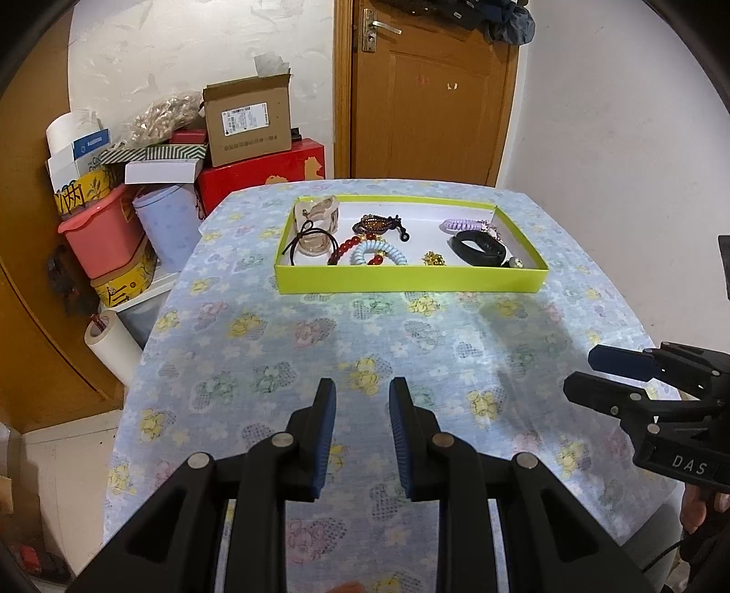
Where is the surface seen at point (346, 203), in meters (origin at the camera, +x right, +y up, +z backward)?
(-0.020, 0.142, -0.343)

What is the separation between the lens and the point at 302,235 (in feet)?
0.861

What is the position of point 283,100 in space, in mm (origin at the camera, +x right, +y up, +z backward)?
(-220, 600, -601)

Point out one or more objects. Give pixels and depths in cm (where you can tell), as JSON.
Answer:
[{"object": "wooden door", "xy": [429, 91], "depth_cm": 82.4}, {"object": "cardboard box", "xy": [248, 121], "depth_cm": 60.2}, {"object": "purple coil tie", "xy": [461, 225]}, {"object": "red box", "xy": [262, 176], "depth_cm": 72.7}, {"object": "blue floral cloth", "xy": [319, 338], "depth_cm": 22.1}, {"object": "pink bin", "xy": [102, 231]}]

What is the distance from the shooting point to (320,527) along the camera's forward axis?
4.92 inches

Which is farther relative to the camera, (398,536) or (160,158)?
(160,158)

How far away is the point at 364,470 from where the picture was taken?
0.152 metres

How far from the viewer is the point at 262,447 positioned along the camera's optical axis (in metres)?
0.071

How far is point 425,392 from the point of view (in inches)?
7.47

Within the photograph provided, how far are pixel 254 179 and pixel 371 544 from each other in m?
0.861

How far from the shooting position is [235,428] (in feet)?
0.542

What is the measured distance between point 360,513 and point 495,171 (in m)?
1.587

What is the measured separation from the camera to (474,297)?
26.1cm

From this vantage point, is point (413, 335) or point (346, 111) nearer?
point (413, 335)

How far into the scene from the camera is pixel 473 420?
0.174 metres

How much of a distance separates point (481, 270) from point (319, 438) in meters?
0.217

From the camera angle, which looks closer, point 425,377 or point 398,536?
point 398,536
